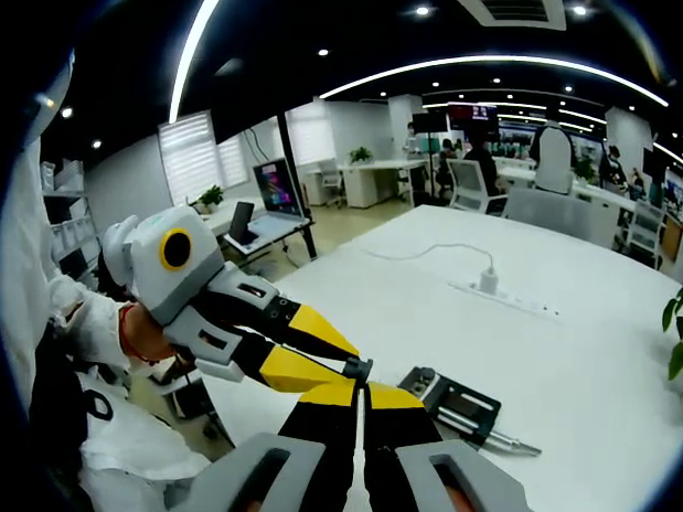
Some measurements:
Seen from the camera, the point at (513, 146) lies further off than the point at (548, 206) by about 11.2 ft.
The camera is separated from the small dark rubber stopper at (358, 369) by 0.4 ft.
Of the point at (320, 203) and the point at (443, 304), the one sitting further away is the point at (320, 203).
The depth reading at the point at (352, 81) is 12.6 ft.
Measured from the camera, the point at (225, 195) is 13.1 ft away.
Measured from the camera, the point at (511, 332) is 1.2 ft away.
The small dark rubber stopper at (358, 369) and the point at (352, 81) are 17.1 ft apart.
